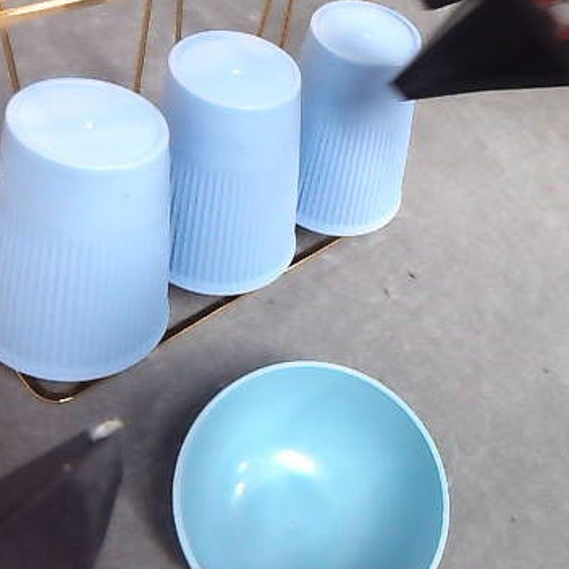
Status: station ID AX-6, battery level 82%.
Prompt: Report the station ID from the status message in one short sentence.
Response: The station ID is AX-6.

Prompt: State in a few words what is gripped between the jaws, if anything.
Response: Nothing, the jaws are open

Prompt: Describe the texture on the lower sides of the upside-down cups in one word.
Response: Ribbed

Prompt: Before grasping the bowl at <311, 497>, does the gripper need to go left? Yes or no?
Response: yes

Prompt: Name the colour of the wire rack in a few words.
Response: Gold

